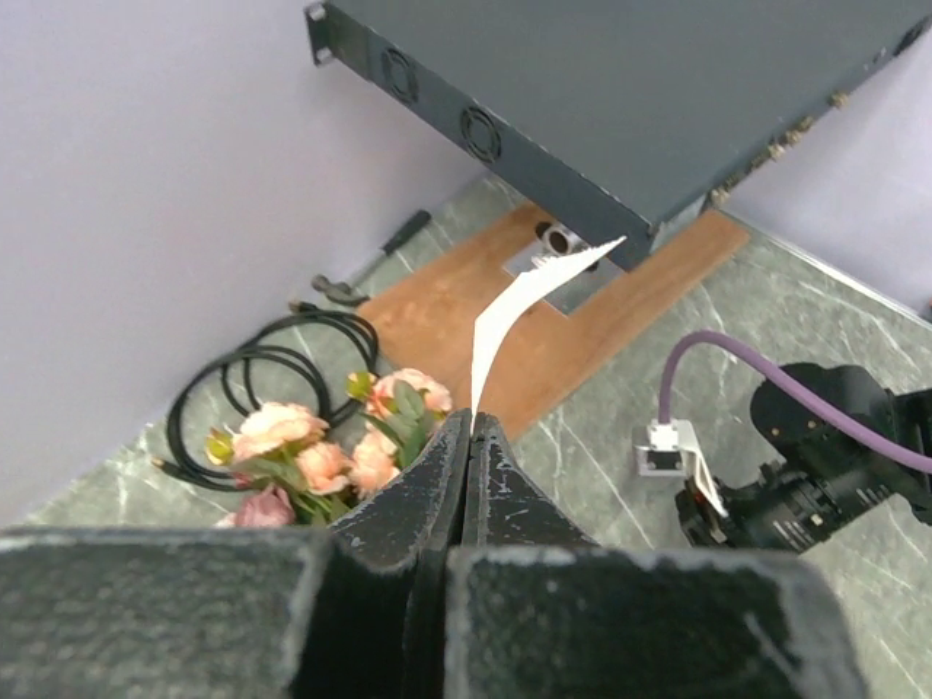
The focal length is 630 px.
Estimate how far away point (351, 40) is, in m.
0.436
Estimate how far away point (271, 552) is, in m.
0.034
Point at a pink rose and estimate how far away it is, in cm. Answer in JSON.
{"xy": [283, 423], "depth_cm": 49.9}
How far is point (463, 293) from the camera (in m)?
0.690
